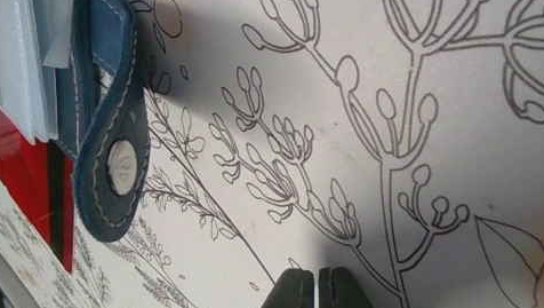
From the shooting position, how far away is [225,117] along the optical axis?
0.099 m

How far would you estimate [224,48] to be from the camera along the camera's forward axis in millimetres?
90

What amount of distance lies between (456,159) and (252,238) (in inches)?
2.25

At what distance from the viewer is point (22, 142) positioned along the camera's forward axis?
0.639 ft

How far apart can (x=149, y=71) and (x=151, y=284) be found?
0.082 meters

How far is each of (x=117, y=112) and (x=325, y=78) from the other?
1.63 inches

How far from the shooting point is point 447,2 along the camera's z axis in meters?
0.057

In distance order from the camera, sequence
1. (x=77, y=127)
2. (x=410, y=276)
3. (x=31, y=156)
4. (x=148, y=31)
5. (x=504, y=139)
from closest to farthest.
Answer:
1. (x=504, y=139)
2. (x=410, y=276)
3. (x=148, y=31)
4. (x=77, y=127)
5. (x=31, y=156)

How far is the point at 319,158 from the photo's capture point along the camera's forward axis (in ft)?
0.280

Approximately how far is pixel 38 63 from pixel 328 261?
87 millimetres

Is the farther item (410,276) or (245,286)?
(245,286)

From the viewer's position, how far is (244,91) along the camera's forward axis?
92 mm

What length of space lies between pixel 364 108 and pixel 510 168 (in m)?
0.023

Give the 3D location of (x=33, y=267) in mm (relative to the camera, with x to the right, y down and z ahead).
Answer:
(-125, 59, 274)

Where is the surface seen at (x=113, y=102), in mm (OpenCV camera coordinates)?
(-29, -10, 93)

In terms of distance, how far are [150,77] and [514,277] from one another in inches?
3.29

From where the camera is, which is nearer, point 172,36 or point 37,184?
point 172,36

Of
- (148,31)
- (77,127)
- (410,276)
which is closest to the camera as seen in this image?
(410,276)

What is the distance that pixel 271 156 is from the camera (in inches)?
3.71

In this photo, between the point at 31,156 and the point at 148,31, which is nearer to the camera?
the point at 148,31

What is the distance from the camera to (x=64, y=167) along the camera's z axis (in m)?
0.175

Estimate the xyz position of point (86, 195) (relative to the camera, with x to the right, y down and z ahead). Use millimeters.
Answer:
(-31, 7, 85)

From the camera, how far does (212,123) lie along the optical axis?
0.339ft
